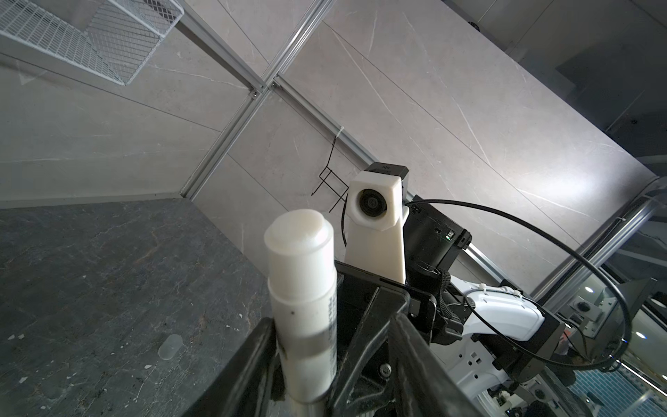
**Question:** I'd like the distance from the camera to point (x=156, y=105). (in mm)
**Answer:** The distance between the lens and point (x=156, y=105) is 517 millimeters.

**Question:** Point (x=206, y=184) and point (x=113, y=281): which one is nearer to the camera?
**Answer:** In the depth comparison of point (x=206, y=184) and point (x=113, y=281), the closer one is point (x=113, y=281).

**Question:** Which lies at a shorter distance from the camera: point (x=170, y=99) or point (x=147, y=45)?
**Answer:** Of point (x=170, y=99) and point (x=147, y=45), the one in front from the camera's view is point (x=147, y=45).

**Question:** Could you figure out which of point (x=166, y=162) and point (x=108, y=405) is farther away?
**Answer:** Comparing how far point (x=166, y=162) and point (x=108, y=405) are from the camera, the farther is point (x=166, y=162).

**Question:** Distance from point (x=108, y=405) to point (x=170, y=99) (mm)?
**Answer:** The Euclidean distance from point (x=170, y=99) to point (x=108, y=405) measures 523 millimeters.

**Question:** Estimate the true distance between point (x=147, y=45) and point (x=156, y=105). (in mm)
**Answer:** Taking depth into account, point (x=147, y=45) and point (x=156, y=105) are 243 millimeters apart.

